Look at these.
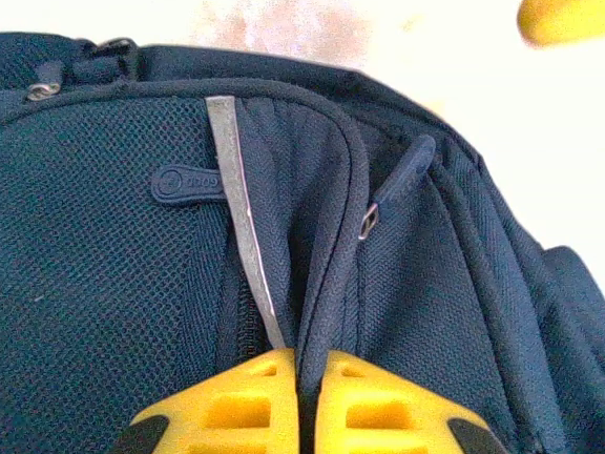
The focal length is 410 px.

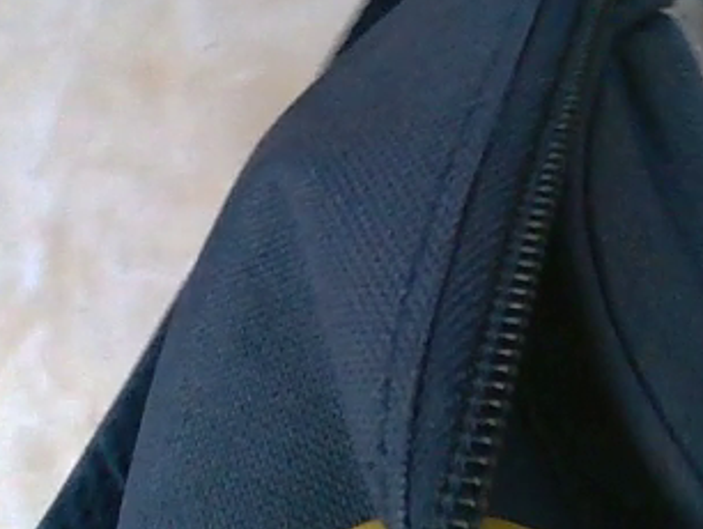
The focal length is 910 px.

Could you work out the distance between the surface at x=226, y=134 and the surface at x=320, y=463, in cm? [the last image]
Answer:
19.9 centimetres
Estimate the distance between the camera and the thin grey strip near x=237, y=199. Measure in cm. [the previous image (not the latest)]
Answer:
11.6 centimetres
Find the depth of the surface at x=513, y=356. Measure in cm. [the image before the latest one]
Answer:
10.1 centimetres
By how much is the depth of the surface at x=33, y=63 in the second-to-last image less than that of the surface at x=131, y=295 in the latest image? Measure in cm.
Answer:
6.5 centimetres
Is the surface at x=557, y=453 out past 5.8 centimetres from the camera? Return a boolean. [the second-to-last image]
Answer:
true
